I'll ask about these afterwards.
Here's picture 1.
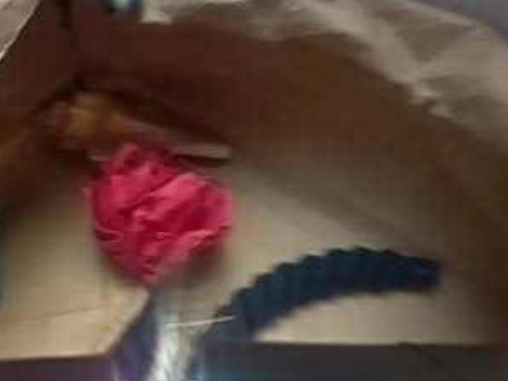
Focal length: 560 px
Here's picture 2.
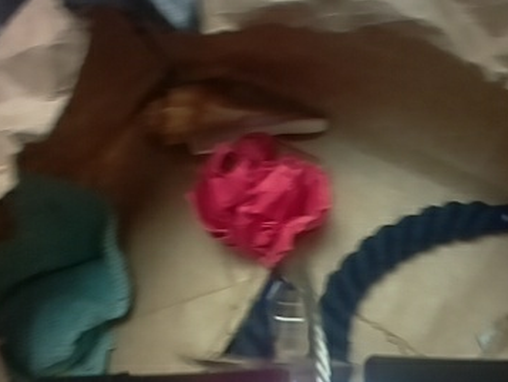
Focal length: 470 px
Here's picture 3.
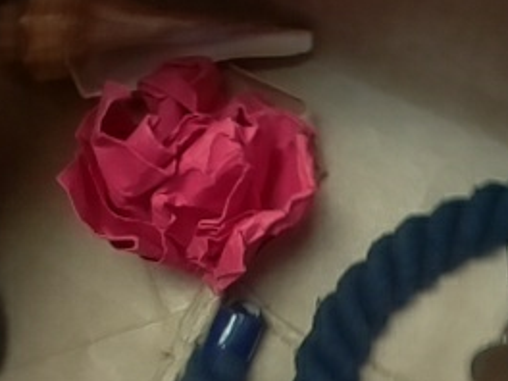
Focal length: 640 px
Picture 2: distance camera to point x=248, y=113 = 22cm
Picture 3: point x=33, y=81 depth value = 20cm
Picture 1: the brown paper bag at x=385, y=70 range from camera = 18cm
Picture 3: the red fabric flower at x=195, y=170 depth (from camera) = 14cm
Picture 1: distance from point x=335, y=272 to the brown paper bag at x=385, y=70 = 9cm
